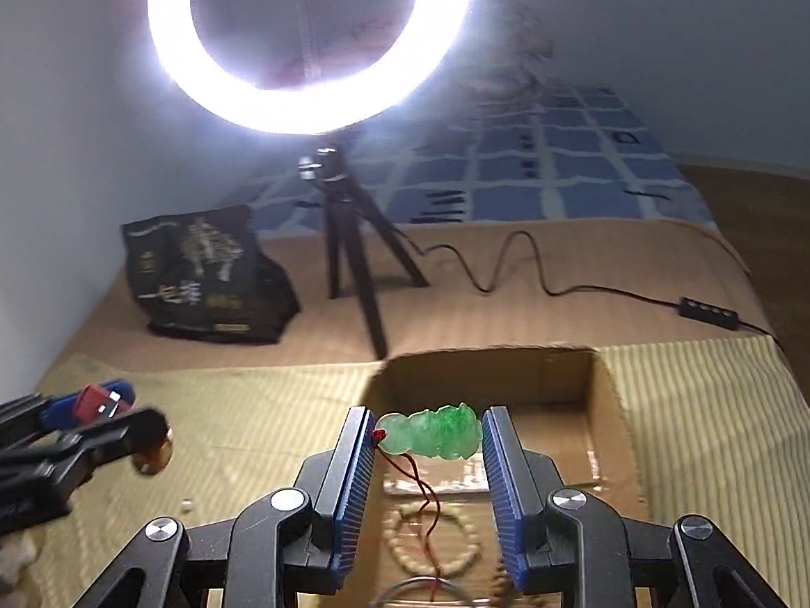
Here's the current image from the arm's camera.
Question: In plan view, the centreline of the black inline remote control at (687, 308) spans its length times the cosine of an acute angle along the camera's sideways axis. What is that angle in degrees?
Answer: 35 degrees

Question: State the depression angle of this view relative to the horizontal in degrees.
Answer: 36 degrees

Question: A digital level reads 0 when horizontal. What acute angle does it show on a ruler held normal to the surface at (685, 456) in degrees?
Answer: 90 degrees

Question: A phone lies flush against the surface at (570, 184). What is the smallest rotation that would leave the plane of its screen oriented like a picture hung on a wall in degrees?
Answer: 89 degrees

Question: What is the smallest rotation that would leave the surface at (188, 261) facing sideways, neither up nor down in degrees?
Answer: 13 degrees

